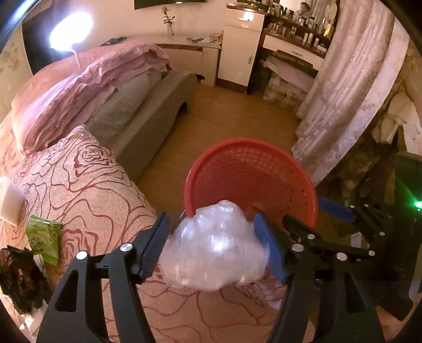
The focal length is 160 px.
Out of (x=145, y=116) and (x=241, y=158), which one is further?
(x=145, y=116)

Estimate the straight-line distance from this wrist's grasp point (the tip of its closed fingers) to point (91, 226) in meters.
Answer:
0.127

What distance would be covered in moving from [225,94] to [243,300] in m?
1.421

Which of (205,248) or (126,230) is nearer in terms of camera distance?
(205,248)

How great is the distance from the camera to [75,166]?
0.541 ft

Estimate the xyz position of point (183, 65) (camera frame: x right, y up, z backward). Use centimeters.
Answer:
(-24.3, 101.4, -122.6)

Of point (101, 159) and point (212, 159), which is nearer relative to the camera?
point (101, 159)

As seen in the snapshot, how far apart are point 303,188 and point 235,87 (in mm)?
1330

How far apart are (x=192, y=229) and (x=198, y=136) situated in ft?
3.071

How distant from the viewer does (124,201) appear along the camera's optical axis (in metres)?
0.155

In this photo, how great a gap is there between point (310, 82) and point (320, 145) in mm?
771

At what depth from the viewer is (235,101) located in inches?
48.64

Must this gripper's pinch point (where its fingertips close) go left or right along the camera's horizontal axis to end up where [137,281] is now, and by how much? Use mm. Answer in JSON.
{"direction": "left", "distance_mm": 35}

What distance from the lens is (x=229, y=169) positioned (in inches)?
11.75

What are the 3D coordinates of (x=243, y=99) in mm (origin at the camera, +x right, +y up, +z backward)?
(279, 662, -1270)

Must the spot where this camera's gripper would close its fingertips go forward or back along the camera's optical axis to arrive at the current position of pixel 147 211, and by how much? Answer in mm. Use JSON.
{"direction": "forward", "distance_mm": 39}

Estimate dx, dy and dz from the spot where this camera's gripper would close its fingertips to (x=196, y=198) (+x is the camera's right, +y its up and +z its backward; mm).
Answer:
(-21, 2, -100)

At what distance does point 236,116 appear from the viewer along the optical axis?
3.700 ft

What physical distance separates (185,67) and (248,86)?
60.7 cm

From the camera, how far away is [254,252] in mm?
89

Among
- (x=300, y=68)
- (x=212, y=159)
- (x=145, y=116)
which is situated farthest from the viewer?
(x=300, y=68)

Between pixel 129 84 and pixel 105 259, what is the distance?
765mm

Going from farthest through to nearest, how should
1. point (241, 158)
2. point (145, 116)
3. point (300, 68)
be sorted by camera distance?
point (300, 68), point (145, 116), point (241, 158)

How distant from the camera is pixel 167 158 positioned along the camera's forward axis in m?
0.902

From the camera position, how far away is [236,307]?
4.29 inches

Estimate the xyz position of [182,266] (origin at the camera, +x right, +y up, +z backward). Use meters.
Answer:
(-0.018, -0.059, -0.092)

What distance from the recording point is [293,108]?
121.7 cm
